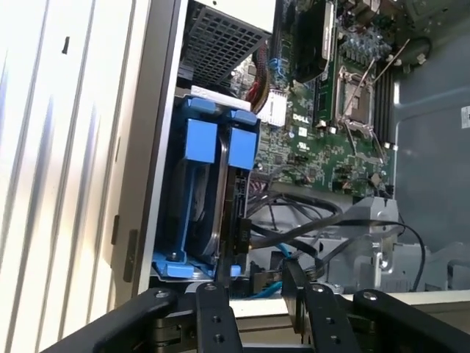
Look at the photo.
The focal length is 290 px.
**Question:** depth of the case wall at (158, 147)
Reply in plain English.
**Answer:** Maybe 16.2 cm.

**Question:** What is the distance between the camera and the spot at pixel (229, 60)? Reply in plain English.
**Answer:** Roughly 24.5 cm.

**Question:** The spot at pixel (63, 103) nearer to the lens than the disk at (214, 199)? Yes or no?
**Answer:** no

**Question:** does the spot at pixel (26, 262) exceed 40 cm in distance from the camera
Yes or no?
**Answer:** no

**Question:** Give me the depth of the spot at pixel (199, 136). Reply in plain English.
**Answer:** It's 18.6 cm away.

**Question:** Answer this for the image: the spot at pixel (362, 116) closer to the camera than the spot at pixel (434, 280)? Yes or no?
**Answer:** no

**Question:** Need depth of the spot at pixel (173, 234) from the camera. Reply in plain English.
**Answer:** 23.7 cm.

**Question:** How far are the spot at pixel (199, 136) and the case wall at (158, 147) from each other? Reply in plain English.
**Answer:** About 3.3 cm.

